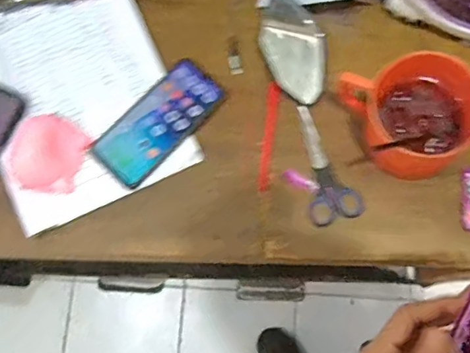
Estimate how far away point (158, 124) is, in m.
0.643
